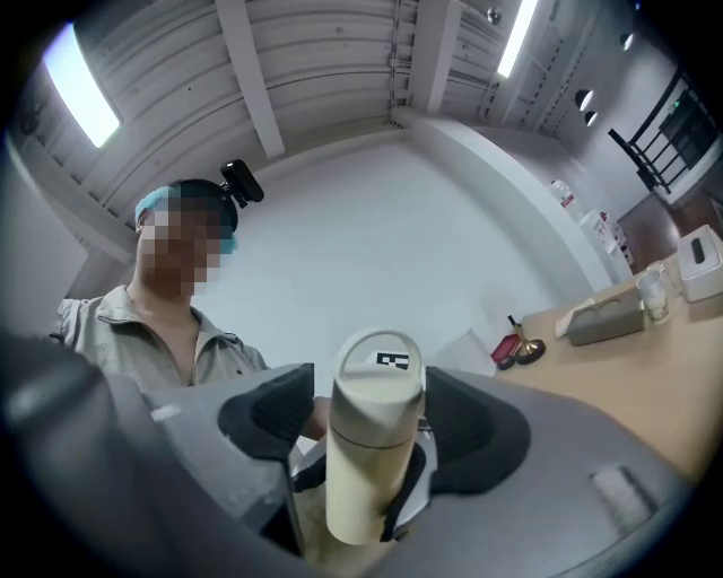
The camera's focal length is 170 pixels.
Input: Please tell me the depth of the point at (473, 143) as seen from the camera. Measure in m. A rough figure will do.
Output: That's 1.04 metres.
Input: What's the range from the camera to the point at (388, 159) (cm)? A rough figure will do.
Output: I'd estimate 126 centimetres.
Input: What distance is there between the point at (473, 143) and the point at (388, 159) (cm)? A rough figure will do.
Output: My estimate is 76 centimetres.
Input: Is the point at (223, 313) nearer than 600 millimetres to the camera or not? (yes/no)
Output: No.
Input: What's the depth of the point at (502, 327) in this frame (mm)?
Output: 784 millimetres, roughly.
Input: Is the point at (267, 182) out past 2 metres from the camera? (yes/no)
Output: No.
